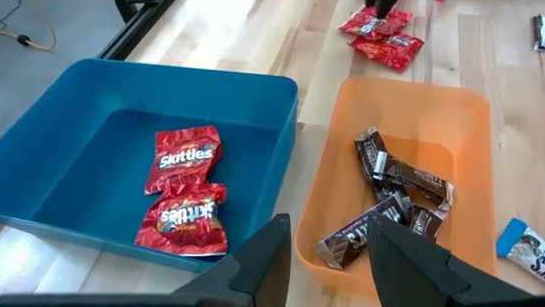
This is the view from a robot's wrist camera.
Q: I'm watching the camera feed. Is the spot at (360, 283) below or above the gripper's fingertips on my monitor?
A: Below.
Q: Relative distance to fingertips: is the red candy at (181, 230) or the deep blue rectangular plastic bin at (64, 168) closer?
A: The red candy.
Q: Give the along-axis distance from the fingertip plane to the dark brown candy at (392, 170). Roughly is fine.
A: 174 mm.
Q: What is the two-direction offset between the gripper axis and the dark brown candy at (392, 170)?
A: Right: 70 mm, down: 43 mm.
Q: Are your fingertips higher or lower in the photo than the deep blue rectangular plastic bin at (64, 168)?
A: Lower.
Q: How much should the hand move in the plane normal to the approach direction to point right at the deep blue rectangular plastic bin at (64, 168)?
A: Left: 264 mm, down: 60 mm.
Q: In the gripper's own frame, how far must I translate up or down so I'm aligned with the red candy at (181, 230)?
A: Down: 89 mm.
